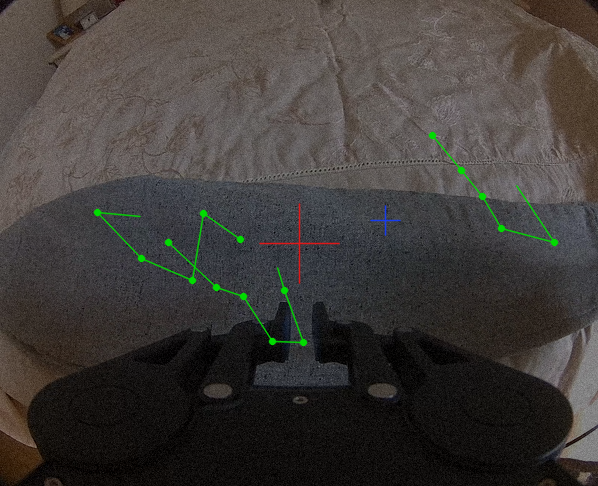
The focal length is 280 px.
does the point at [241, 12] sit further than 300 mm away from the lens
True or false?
True
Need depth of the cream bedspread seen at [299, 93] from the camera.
Approx. 311 mm
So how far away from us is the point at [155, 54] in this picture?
Approx. 402 mm
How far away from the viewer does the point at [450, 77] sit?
Approx. 327 mm
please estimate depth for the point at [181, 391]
Approx. 56 mm
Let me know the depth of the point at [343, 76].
Approx. 323 mm
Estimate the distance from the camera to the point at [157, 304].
Approx. 212 mm
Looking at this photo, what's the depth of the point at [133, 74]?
Approx. 381 mm
